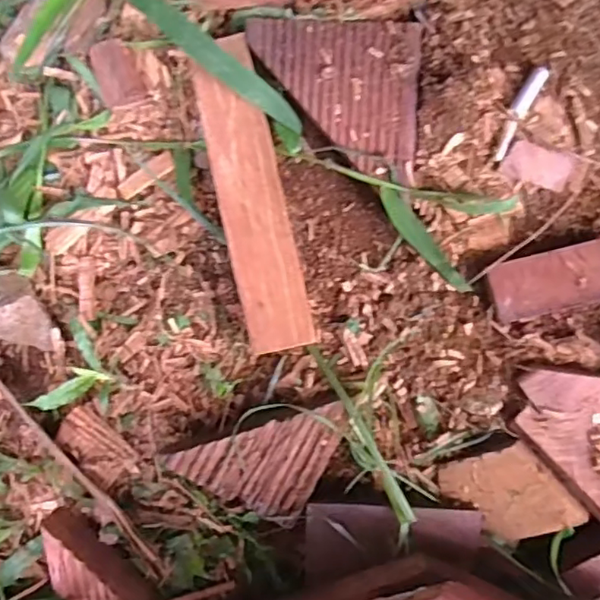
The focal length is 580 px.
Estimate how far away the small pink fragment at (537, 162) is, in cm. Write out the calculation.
Edge pixels: (506, 155), (569, 178)
Actual size ~ 3.5 cm
Size in pixels = sqrt((569 - 506)**2 + (178 - 155)**2) = 67 px
Distance from the camera = focal length * actual size / size in pixels = 580 * 3.5 / 67 = 30.3 cm
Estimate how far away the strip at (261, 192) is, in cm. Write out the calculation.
Edge pixels: (210, 75), (271, 353)
Actual size ~ 13.9 cm
Size in pixels = sqrt((271 - 210)**2 + (353 - 75)**2) = 285 px
Distance from the camera = focal length * actual size / size in pixels = 580 * 13.9 / 285 = 28.3 cm
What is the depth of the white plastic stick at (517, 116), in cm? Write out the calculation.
Edge pixels: (545, 67), (493, 161)
Actual size ~ 5.6 cm
Size in pixels = sqrt((545 - 493)**2 + (161 - 67)**2) = 107 px
Distance from the camera = focal length * actual size / size in pixels = 580 * 5.6 / 107 = 30.4 cm
